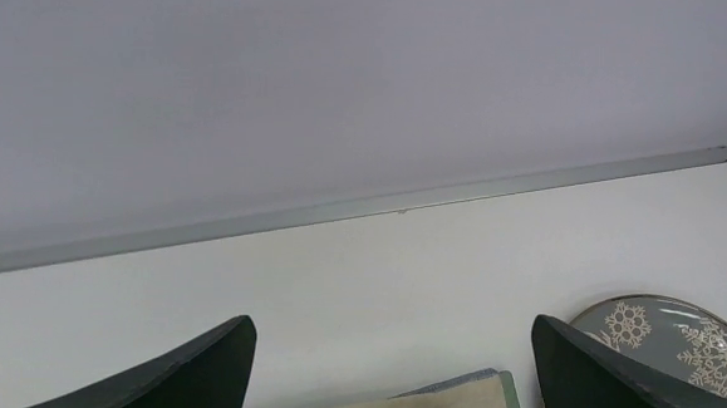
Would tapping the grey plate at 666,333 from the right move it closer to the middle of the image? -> Yes.
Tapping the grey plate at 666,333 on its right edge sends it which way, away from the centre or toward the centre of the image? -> Toward the centre.
